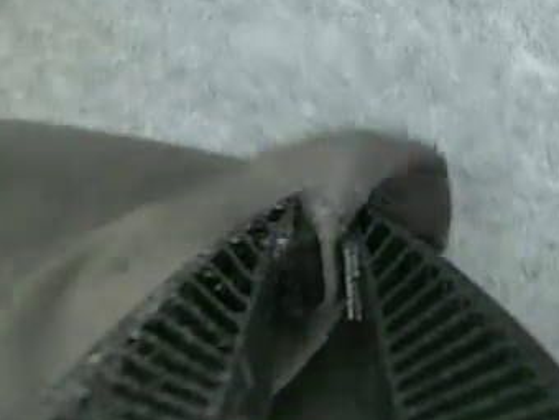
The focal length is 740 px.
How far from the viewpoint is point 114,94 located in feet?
0.67

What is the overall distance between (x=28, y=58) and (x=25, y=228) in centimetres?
5.2

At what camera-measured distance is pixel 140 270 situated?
0.17 metres

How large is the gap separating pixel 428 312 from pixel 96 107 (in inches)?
4.97

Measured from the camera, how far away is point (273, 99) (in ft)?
0.69

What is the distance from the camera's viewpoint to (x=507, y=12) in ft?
0.74

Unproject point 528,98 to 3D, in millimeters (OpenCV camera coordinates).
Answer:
(76, -34, 219)

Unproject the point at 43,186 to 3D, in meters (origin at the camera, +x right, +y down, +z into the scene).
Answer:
(-0.054, -0.006, 0.180)

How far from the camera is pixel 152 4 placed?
0.692ft

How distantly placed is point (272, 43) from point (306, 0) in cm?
1.8

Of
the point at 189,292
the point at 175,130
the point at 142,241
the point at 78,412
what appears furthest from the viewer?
the point at 175,130

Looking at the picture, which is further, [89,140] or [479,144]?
[479,144]

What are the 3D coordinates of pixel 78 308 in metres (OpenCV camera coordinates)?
(-0.044, 0.021, 0.172)

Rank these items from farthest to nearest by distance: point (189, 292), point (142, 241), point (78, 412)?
1. point (142, 241)
2. point (189, 292)
3. point (78, 412)

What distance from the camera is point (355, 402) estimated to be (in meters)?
0.17

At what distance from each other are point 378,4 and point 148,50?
0.229 ft

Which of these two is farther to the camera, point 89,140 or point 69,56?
point 69,56

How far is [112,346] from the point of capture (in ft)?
0.33

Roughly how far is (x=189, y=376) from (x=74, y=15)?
0.14 meters

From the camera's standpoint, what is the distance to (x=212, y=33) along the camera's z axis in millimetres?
211

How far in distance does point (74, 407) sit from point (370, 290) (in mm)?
45

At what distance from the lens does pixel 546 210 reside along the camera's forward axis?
211mm

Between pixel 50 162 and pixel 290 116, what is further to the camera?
pixel 290 116
